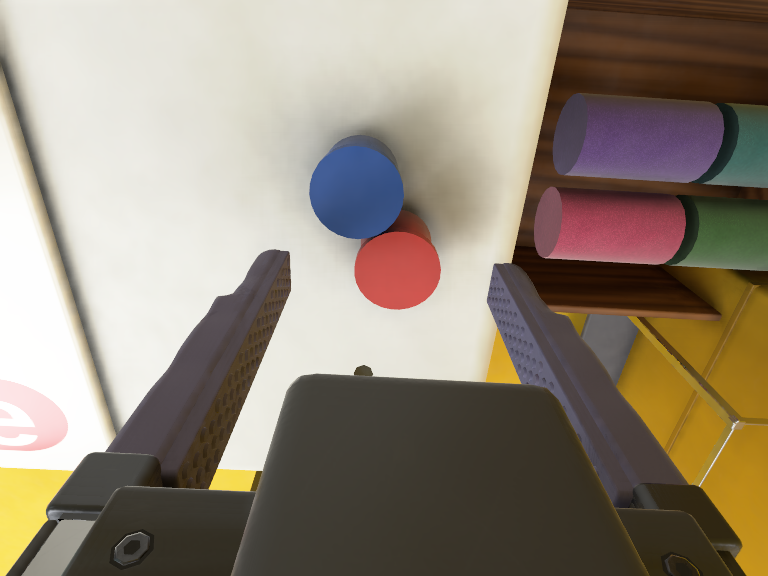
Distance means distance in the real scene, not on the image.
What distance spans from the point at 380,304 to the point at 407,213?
0.042m

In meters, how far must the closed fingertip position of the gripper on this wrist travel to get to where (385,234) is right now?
0.016

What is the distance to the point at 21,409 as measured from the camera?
0.794 feet

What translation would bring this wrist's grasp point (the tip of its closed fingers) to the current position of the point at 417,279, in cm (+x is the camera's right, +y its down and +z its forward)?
(1.1, 0.1, 0.5)

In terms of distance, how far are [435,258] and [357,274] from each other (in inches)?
1.23

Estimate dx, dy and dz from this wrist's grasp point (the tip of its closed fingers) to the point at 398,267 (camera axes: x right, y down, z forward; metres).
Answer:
(0.003, -0.004, 0.003)

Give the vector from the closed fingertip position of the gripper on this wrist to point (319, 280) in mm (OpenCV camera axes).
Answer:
(-34, 1, 44)

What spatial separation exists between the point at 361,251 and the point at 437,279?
32mm

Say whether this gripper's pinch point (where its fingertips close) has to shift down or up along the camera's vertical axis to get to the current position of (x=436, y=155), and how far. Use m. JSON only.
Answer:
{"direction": "up", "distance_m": 0.051}

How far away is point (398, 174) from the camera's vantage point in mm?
155

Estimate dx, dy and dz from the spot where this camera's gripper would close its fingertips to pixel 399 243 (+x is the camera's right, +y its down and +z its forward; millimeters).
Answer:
(3, -13, -2)

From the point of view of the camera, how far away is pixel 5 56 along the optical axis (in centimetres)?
16.8

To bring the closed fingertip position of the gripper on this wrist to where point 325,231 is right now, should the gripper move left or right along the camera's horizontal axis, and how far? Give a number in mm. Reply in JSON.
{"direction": "left", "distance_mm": 29}

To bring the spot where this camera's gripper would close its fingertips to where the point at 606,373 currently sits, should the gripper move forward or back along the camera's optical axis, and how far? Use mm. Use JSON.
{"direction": "back", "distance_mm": 61}

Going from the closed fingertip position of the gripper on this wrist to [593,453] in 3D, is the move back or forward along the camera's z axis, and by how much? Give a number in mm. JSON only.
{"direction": "back", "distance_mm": 83}

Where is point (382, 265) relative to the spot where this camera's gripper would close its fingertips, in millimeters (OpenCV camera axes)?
(-3, -4, 3)

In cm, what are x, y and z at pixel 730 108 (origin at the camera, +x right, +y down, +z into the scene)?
(46.4, -24.0, 58.8)

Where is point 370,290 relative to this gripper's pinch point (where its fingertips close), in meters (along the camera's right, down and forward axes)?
(-0.008, 0.005, 0.008)

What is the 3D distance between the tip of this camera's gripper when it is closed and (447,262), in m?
0.049

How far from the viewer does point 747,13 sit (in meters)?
0.680
